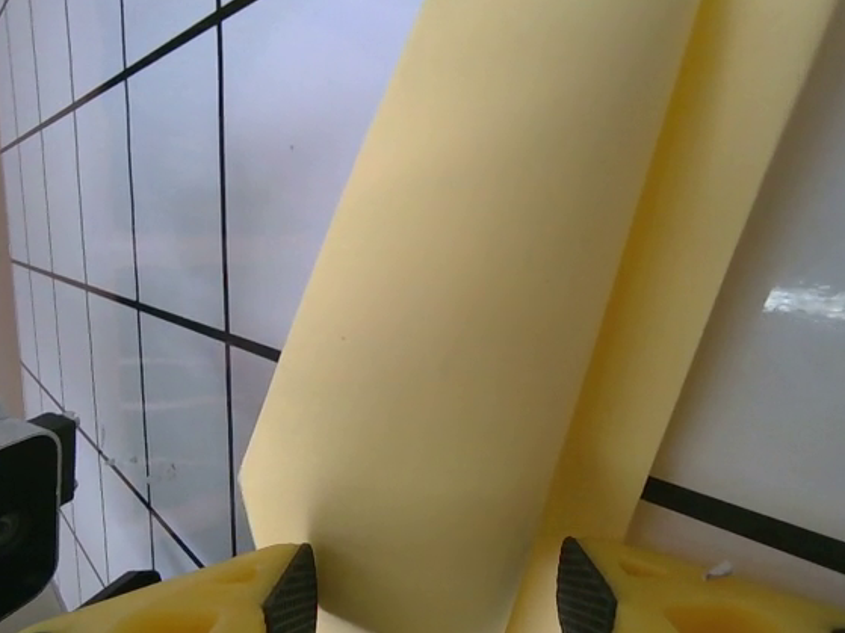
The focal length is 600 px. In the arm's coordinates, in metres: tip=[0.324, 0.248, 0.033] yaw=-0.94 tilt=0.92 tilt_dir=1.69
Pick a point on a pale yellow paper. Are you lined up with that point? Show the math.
Pale yellow paper: at (759, 32)
Going straight down, the gripper lands at: (452, 566)
Error right in the picture ≈ 0.039 m
Error up in the picture ≈ 0.073 m
Picture right, in the arm's axes = (cos(yaw), sin(yaw)) = (cos(-0.94), sin(-0.94)) = (0.590, -0.808)
Picture up, in the arm's axes = (-sin(yaw), cos(yaw)) = (0.808, 0.590)
Move = error right × picture right + error up × picture up = 0.039 × (0.590, -0.808) + 0.073 × (0.808, 0.590) = (0.082, 0.012) m
Goal = tip + move = (0.324, 0.248) + (0.082, 0.012) = (0.406, 0.260) m
Length of the move = √(0.082² + 0.012²) = 0.083 m
Lined up (within 0.02 m)? 0.083 ≥ 0.02, so no
